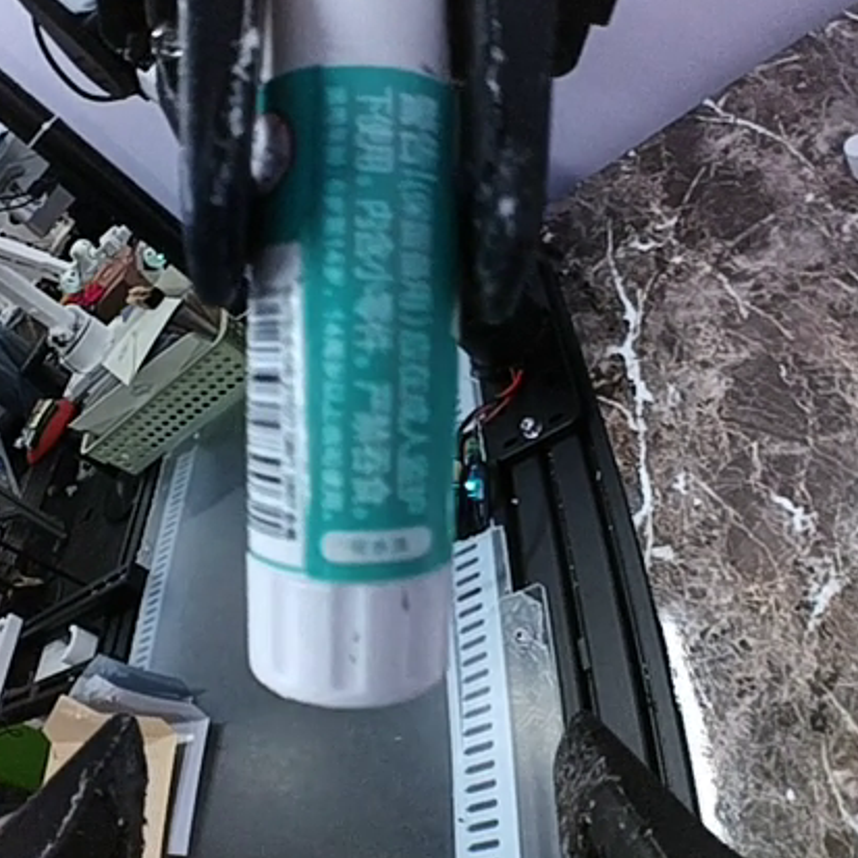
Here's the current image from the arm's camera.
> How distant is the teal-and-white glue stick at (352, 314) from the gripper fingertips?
About 6.5 centimetres from the teal-and-white glue stick at (352, 314).
